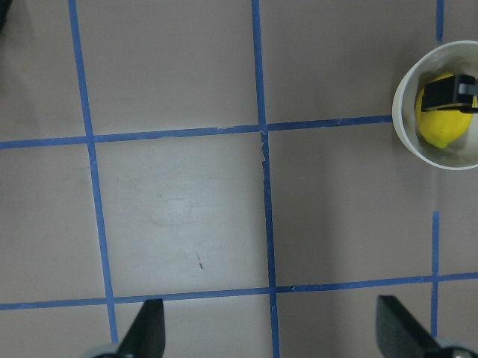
* **the lemon depth along approach from the gripper tips:** 27.7cm
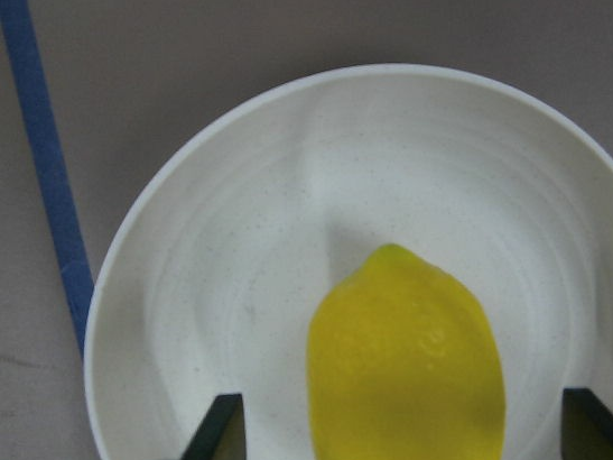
* **the bowl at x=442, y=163 depth along approach from the gripper tips:** 3.4cm
